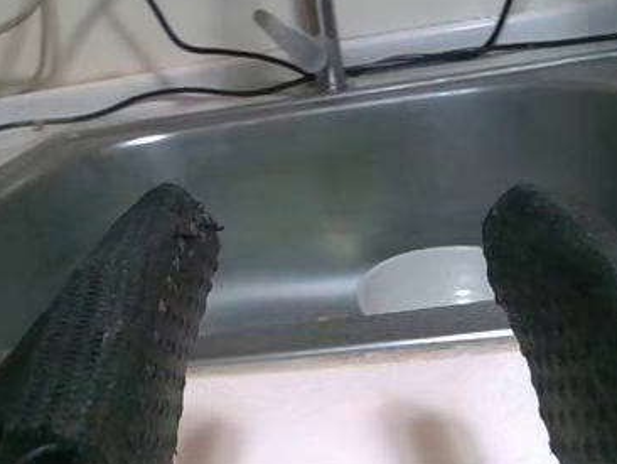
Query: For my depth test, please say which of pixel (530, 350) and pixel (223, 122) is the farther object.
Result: Pixel (223, 122) is the more distant one.
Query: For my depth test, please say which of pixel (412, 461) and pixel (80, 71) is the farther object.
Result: Pixel (80, 71) is the more distant one.
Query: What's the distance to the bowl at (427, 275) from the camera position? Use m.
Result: It's about 0.556 meters away.
